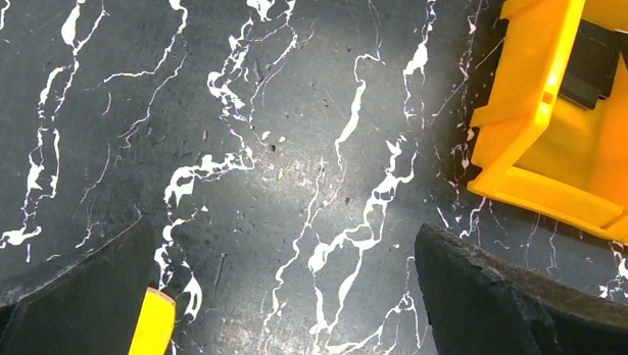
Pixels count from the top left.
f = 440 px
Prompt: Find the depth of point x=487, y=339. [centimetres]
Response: Around 9.7 centimetres.

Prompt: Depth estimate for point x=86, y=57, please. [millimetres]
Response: 279 millimetres or so.

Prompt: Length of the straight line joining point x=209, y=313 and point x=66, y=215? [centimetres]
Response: It comes to 11.2 centimetres.

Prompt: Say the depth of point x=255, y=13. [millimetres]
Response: 306 millimetres or so.

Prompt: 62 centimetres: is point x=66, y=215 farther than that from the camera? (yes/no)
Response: No

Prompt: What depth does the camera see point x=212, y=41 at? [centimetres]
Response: Roughly 29.9 centimetres.

